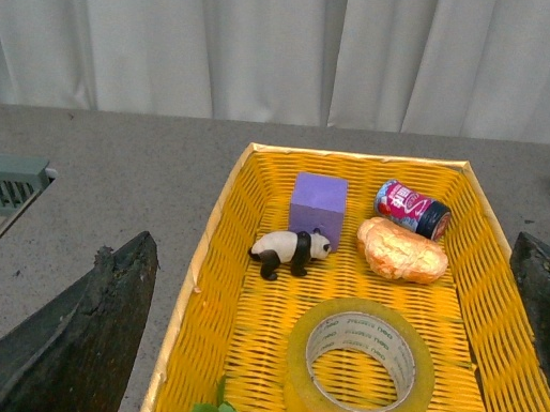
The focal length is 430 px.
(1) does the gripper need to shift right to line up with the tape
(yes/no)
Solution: Yes
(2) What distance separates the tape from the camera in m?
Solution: 0.362 m
